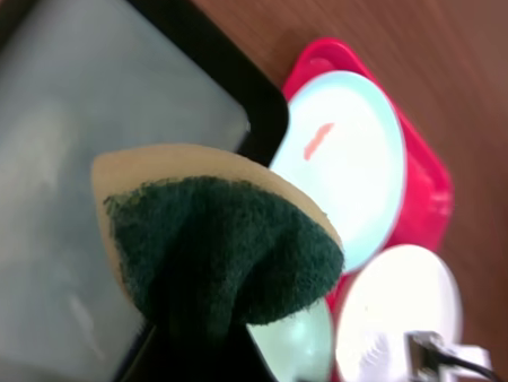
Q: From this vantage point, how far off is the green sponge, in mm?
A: ~77mm
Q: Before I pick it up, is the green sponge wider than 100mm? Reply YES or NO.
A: NO
